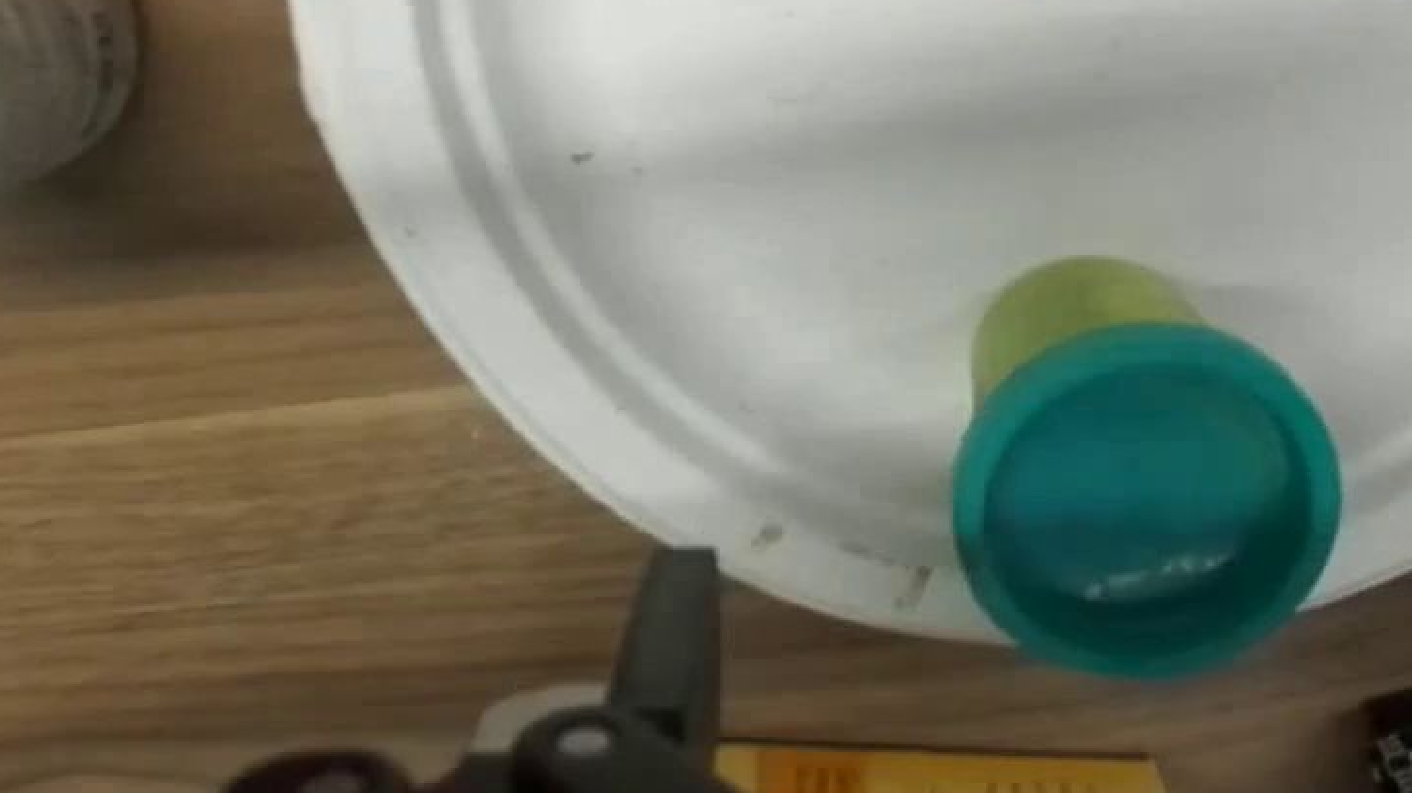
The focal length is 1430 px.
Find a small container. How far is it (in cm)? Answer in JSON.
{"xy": [1144, 488], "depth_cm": 18.8}
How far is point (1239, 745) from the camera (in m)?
0.275
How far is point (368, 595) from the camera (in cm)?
25.9
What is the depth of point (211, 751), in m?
0.275
